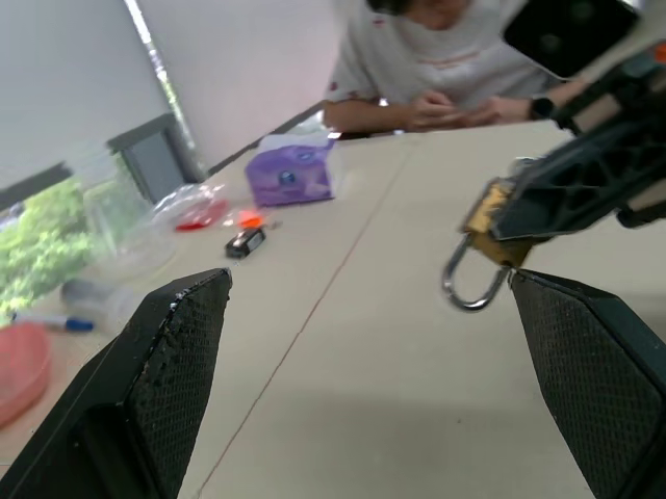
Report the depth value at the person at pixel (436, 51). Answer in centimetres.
84.9 cm

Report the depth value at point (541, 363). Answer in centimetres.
8.9 cm

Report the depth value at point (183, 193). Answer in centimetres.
67.6 cm

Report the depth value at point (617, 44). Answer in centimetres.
15.3 cm

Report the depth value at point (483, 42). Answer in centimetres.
82.6 cm

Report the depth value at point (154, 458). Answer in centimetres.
6.2 cm

